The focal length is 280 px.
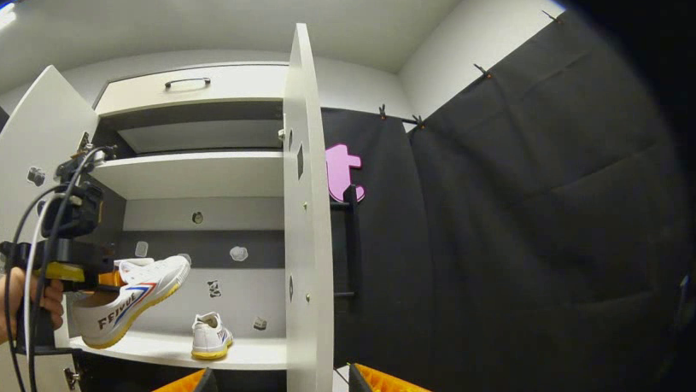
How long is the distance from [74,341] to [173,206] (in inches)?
20.66

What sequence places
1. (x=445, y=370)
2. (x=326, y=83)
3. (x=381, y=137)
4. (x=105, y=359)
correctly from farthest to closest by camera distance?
1. (x=326, y=83)
2. (x=381, y=137)
3. (x=445, y=370)
4. (x=105, y=359)

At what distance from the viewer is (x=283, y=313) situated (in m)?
0.671

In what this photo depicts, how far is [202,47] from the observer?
1.557 meters

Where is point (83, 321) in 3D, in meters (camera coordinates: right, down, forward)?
(-0.324, 0.167, 0.183)

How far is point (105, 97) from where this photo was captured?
442 mm

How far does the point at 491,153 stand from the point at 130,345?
3.911 ft

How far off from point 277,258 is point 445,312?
0.638m

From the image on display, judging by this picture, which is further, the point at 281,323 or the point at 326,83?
the point at 326,83

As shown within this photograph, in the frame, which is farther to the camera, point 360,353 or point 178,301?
point 360,353

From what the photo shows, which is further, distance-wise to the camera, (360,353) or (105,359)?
(360,353)

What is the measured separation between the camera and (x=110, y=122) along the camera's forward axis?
0.466 meters

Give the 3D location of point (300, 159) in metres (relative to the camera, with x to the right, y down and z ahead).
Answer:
(-0.054, -0.049, 0.314)

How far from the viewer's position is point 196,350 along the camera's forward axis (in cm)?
35.3

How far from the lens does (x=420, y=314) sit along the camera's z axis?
0.879 m

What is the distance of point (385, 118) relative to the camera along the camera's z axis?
1.227m

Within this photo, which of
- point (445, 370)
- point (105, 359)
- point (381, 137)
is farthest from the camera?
point (381, 137)

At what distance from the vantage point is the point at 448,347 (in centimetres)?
79.2

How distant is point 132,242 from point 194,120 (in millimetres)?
448

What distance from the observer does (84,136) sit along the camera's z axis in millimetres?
376

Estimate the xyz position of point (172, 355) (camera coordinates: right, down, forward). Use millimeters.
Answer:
(-312, 330, 342)

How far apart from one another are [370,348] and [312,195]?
2.640ft

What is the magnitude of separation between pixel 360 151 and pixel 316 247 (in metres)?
0.908
